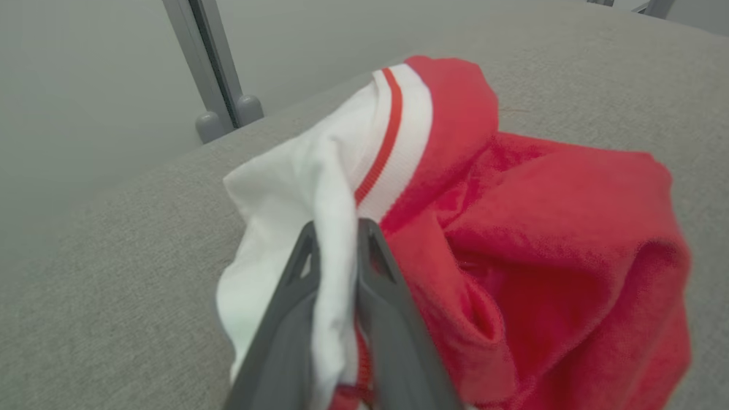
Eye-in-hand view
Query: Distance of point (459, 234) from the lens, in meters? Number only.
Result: 0.099
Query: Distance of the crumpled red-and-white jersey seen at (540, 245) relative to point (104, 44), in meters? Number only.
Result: 0.499
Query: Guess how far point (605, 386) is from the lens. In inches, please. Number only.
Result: 3.3
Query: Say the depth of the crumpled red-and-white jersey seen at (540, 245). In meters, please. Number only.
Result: 0.084
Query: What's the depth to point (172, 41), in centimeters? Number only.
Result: 43.7
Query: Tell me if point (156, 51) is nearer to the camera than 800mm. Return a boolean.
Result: true
